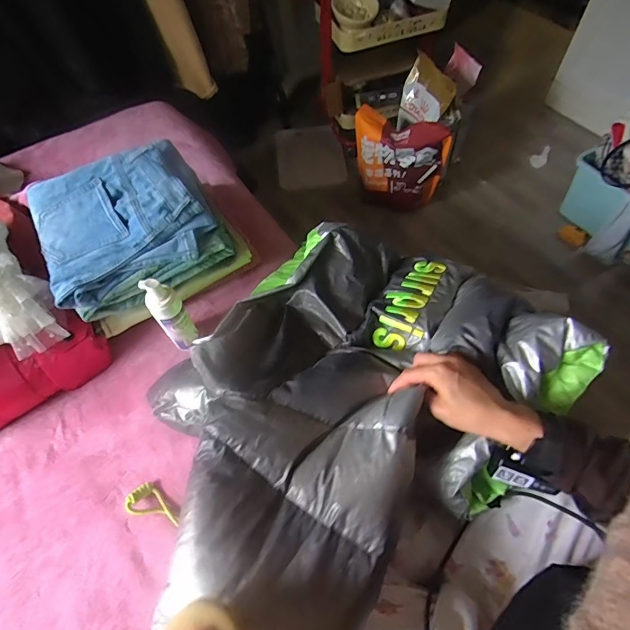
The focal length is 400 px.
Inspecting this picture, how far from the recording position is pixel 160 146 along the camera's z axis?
67.9cm

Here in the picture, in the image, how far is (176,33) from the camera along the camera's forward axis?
1.094 m

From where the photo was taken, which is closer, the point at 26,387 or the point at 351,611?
the point at 351,611

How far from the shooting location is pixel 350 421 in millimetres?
474

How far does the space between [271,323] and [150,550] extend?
36.1 cm

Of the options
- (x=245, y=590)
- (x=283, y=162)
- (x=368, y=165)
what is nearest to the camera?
(x=245, y=590)

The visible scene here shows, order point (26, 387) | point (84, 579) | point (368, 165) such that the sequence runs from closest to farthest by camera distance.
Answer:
point (84, 579) < point (26, 387) < point (368, 165)

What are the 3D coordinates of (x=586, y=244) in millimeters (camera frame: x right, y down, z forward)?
(906, -236, 1322)

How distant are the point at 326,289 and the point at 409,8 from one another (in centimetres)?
119.4

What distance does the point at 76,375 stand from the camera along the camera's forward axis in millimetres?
652

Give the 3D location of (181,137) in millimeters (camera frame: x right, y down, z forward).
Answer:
(-344, -458, 1022)

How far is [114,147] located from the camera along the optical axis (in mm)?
1018

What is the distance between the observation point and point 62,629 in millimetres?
514

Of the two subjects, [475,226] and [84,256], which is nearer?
[84,256]

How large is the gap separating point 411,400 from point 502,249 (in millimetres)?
1143

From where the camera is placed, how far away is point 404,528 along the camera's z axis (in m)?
0.494

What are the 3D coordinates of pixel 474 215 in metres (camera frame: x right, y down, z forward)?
(0.578, -0.362, 1.437)

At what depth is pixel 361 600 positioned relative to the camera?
0.379 meters

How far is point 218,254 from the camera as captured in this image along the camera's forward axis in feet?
2.234

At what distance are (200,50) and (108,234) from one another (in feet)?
2.660

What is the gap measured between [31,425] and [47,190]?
0.387 metres

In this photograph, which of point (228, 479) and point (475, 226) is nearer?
point (228, 479)

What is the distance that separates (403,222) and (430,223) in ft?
0.309
